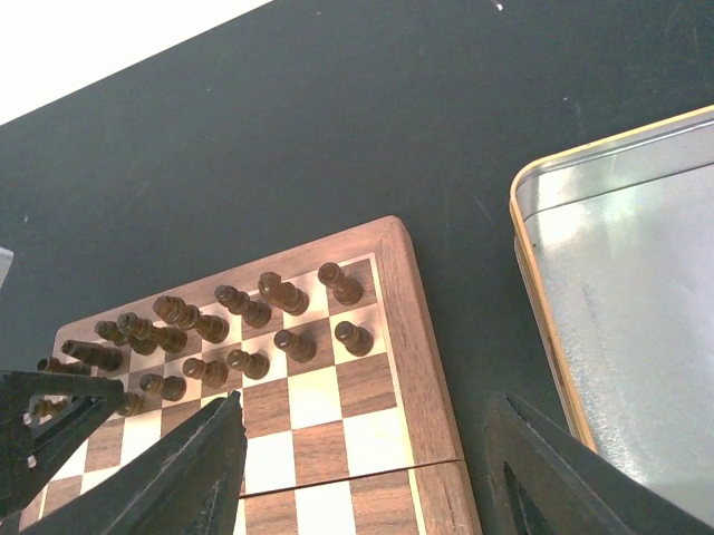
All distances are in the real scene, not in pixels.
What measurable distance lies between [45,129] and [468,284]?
574mm

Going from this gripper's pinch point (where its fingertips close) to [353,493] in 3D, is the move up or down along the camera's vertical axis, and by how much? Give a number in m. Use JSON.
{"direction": "down", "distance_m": 0.077}

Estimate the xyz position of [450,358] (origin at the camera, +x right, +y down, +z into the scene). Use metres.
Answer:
(0.055, 0.051, 0.248)

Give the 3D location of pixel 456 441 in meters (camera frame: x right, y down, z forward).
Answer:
(0.051, 0.084, 0.211)

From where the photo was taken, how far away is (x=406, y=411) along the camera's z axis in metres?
0.220

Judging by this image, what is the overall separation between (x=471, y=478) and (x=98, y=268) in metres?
0.358

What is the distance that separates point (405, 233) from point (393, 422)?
4.38 inches

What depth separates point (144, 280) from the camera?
36.7cm

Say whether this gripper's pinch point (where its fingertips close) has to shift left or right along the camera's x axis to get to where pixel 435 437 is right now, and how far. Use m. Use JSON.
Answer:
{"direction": "right", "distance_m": 0.037}

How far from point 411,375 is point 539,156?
6.43 inches

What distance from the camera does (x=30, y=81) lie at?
58.0cm

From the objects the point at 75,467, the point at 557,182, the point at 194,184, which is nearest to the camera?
the point at 557,182

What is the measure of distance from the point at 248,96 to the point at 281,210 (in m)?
0.148

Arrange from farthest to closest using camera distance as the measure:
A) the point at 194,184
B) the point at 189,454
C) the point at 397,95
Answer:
1. the point at 194,184
2. the point at 397,95
3. the point at 189,454

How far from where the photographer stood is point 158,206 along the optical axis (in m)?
0.398

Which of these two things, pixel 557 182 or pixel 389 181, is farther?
pixel 389 181

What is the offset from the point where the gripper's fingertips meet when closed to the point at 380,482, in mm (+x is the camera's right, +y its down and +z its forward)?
(11, 71, 116)

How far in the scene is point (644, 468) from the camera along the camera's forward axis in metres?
0.194

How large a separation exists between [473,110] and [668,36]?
127mm

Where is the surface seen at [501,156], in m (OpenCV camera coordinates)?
(0.099, -0.074, 0.288)

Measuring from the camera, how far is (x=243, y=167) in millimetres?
377

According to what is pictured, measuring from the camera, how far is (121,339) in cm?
27.8

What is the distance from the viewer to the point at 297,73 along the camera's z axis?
402 mm

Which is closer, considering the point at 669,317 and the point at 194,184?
the point at 669,317

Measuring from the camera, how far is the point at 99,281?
0.389 metres

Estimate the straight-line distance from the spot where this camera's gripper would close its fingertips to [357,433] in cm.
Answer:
14.0

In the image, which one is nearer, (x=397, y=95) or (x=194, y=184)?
(x=397, y=95)
